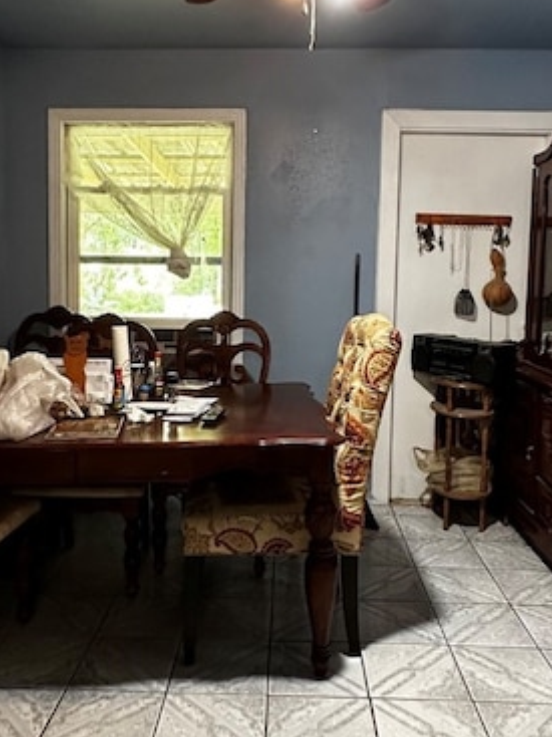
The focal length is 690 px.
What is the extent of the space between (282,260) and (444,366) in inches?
39.5

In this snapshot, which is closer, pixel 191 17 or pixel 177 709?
pixel 177 709

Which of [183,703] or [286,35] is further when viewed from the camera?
[286,35]

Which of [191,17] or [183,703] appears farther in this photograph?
[191,17]

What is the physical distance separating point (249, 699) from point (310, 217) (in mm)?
2319

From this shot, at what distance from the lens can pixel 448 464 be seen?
3415mm

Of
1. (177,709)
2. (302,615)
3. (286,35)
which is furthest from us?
(286,35)

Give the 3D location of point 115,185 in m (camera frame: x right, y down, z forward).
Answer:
(-0.86, -1.00, 3.62)

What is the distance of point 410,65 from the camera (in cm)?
343

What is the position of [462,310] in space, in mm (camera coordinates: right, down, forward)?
(990, -332, 3639)

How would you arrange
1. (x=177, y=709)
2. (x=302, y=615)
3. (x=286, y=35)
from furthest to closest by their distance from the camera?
(x=286, y=35), (x=302, y=615), (x=177, y=709)

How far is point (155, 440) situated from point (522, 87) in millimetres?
2732

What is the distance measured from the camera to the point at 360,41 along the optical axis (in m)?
3.30

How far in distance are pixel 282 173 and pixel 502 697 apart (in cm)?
253

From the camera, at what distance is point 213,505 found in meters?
2.25

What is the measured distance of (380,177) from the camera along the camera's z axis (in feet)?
11.5

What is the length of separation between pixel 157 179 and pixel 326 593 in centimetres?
238

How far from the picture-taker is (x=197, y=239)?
12.0ft

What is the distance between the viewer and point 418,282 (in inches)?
143

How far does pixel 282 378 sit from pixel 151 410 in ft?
4.84

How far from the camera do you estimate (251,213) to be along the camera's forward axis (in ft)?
11.7

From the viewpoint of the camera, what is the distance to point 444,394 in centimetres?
344

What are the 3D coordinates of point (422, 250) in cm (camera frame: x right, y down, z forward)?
(77, -65, 359)
